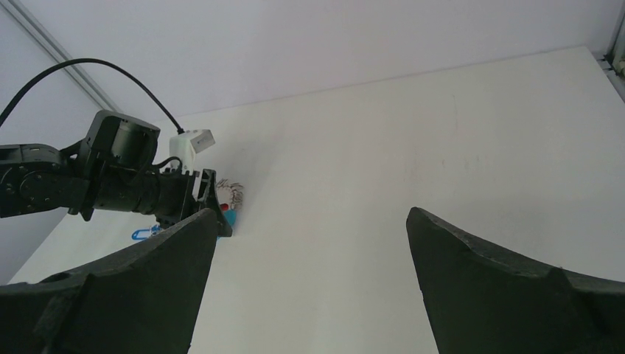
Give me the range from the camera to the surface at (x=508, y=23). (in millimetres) 556 mm
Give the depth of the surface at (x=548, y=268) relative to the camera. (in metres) 0.082 m
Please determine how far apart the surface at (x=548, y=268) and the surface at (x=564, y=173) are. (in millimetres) 413 mm
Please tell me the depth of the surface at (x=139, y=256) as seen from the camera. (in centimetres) 8.8 cm
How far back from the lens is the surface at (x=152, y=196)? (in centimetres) 41.0 cm
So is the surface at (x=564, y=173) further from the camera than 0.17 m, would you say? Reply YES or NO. YES
